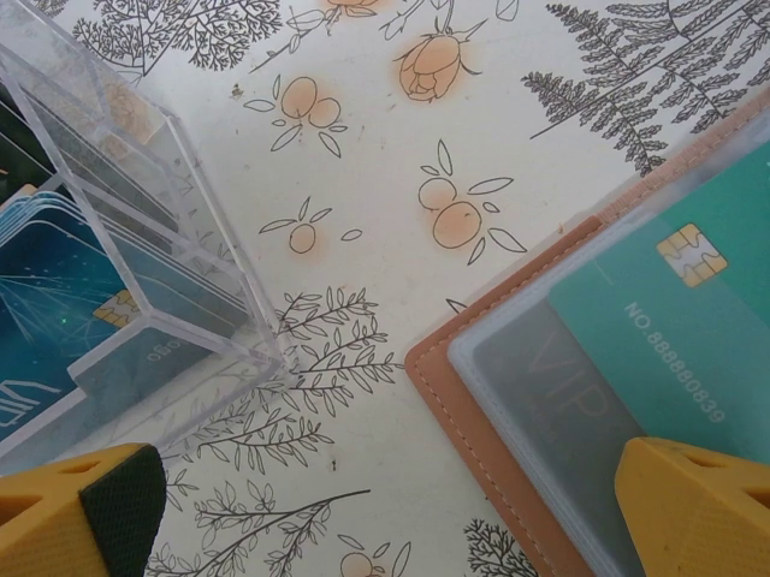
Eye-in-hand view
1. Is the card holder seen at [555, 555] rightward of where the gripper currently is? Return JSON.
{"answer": true}
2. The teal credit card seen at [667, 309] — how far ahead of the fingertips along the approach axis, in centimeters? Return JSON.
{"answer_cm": 1.6}
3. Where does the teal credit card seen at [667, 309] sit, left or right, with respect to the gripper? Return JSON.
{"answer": "right"}
